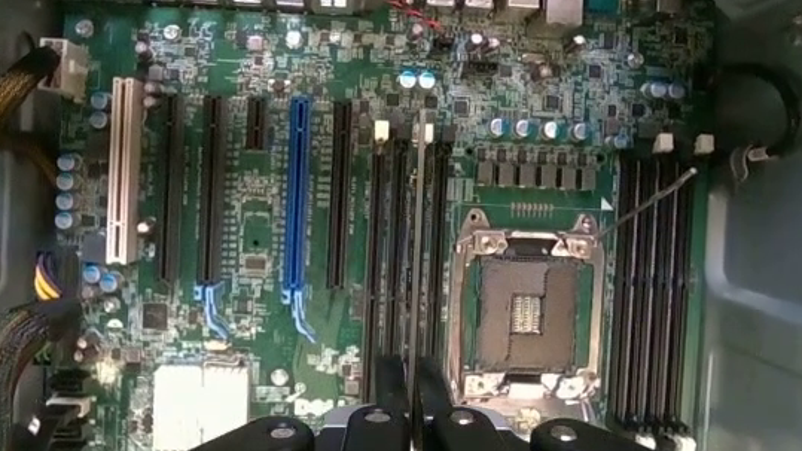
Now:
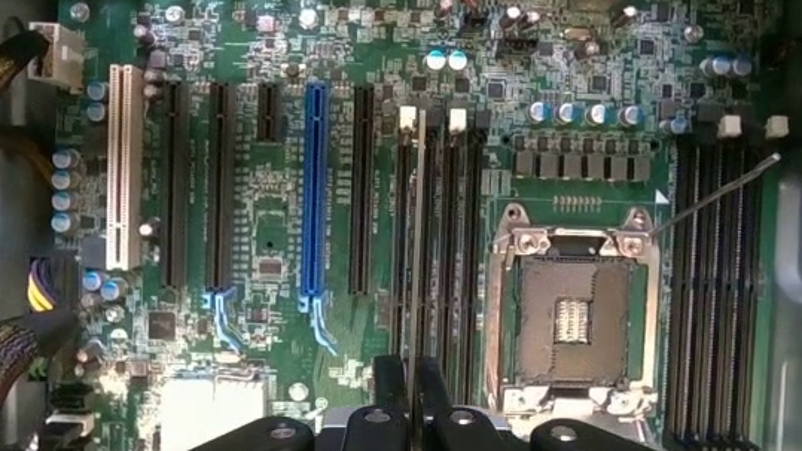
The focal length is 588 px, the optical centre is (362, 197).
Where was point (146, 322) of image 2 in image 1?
[140, 312]
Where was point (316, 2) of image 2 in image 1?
[300, 24]
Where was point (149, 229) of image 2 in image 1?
[146, 228]
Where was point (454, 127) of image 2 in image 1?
[423, 139]
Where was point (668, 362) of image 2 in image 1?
[611, 351]
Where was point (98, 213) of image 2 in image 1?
[98, 212]
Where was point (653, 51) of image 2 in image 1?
[600, 75]
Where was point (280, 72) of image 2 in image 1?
[267, 86]
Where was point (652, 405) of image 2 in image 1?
[596, 390]
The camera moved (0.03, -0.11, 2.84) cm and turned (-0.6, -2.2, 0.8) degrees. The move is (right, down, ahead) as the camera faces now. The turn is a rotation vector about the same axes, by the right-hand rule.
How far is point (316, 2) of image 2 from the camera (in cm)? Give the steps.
Same point in image 1: (300, 24)
Lens distortion: small
Without the rotation = (300, 24) rotated by (0.6, 2.2, -0.8) degrees = (320, 19)
Shift in y = 19 - 2 = 17 px
Pixels from centre = 19 - 197 = -178 px
Depth = (focal length * move down - pixels from centre * move ahead) / shift = (588 * (-0.11) - (-178) * 2.84) / 17 = (-64.68 - (-505.52)) / 17 = 440.84 / 17 = 25.9 cm
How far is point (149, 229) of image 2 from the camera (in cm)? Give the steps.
Same point in image 1: (146, 228)
Lens distortion: small
Without the rotation = (146, 228) rotated by (0.6, 2.2, -0.8) degrees = (172, 224)
Shift in x = 172 - 149 = 23 px
Pixels from centre = 172 - 362 = -190 px
Depth = (focal length * move right - pixels from centre * move ahead) / shift = (588 * 0.03 - (-190) * 2.84) / 23 = (17.64 - (-539.6)) / 23 = 557.24 / 23 = 24.2 cm
